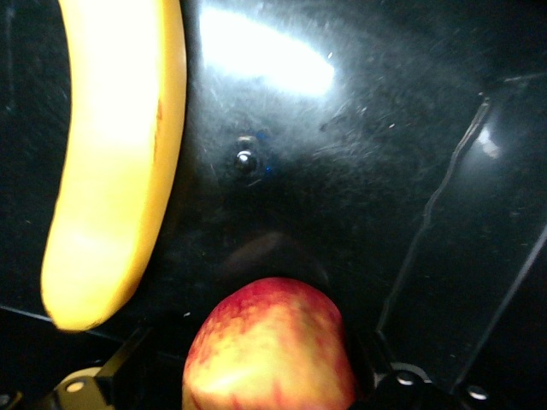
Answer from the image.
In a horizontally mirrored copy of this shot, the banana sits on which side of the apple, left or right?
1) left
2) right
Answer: 2)
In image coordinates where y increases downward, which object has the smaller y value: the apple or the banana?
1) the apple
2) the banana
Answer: 2)
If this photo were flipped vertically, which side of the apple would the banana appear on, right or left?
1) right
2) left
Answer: 2)
